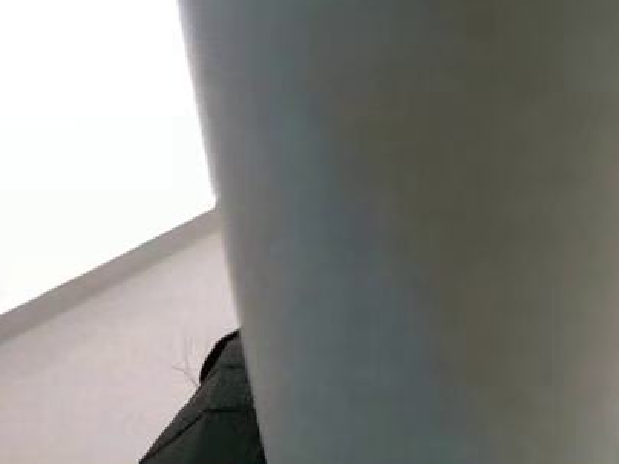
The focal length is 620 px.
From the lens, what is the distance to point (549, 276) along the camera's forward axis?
4.2cm

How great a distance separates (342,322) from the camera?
48mm

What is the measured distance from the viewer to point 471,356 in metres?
0.04

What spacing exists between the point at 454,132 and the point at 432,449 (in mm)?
27

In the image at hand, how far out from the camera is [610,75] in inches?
1.44

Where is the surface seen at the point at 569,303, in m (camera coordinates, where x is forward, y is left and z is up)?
(0.043, -0.019, -0.005)

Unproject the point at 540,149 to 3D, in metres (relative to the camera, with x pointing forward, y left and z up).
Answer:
(0.038, -0.015, 0.005)

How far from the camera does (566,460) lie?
0.05 meters

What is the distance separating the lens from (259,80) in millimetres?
43

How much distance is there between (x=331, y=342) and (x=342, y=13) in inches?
0.97

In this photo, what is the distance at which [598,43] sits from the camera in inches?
1.42

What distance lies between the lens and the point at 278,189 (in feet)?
0.15

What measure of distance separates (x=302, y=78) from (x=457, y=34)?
0.034ft

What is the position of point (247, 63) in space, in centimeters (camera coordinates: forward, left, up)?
(4.3, 0.4, 1.1)

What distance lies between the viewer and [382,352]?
0.156 ft

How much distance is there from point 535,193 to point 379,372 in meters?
0.02

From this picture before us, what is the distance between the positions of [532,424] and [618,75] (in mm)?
28
